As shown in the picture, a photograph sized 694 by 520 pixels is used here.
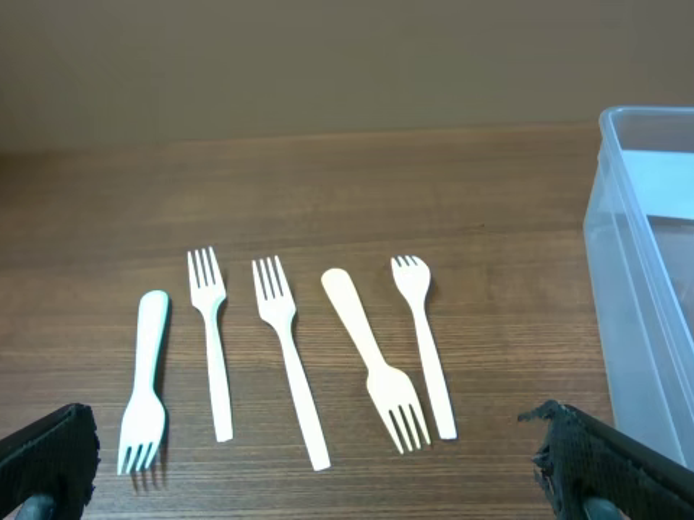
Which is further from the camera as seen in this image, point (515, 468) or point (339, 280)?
point (339, 280)

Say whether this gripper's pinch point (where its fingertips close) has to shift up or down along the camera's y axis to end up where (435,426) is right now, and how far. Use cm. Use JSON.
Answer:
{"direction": "down", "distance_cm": 6.1}

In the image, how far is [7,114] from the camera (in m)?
0.597

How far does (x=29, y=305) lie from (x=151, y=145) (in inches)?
12.14

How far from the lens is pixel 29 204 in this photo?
504mm

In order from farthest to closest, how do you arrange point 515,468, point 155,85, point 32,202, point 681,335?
point 155,85, point 32,202, point 515,468, point 681,335

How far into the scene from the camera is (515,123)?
59.6 cm

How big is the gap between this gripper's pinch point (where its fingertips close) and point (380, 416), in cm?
19.1

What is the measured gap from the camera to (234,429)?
0.273 m

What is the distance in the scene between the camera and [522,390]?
28.6 centimetres

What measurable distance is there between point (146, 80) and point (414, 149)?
340 millimetres

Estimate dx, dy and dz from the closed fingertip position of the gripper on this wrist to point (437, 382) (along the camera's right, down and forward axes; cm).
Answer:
(6.1, 4.1, 19.6)

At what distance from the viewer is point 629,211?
0.855 feet

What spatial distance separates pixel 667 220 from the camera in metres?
0.403

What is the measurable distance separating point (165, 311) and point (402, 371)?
0.604 ft

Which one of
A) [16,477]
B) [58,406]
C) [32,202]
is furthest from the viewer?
[32,202]

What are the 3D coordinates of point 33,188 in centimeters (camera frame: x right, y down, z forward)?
(-36.9, -8.4, 53.2)

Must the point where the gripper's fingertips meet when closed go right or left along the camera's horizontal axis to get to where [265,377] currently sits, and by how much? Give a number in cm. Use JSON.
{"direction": "left", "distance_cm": 4.7}

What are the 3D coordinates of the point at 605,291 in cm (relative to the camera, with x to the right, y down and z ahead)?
(17.0, 2.1, 31.6)

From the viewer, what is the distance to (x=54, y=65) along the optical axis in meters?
0.557

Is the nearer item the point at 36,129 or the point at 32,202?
the point at 32,202

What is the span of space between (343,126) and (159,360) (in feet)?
1.291

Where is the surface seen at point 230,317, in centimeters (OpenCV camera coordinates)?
(-8.7, 4.3, 34.7)

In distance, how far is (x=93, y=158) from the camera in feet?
1.931

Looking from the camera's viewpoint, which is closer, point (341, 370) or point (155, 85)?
point (341, 370)

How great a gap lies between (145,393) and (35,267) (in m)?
0.210

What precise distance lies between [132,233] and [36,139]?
310 mm
